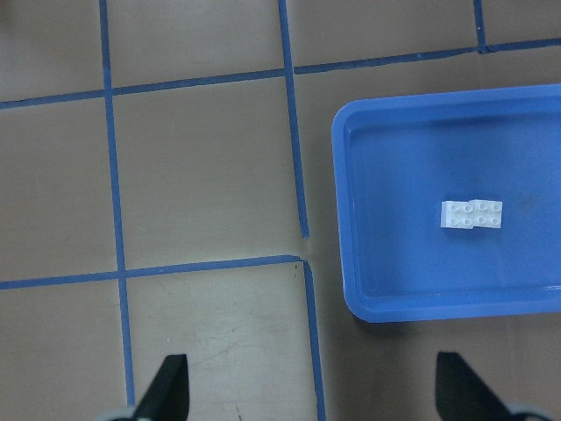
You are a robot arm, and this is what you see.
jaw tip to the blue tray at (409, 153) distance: 403 mm
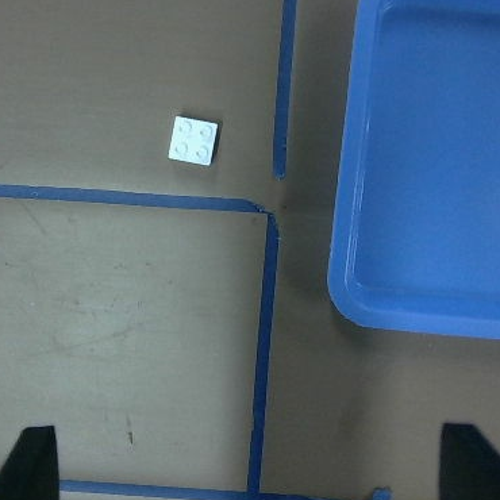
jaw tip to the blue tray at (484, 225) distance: 387 mm
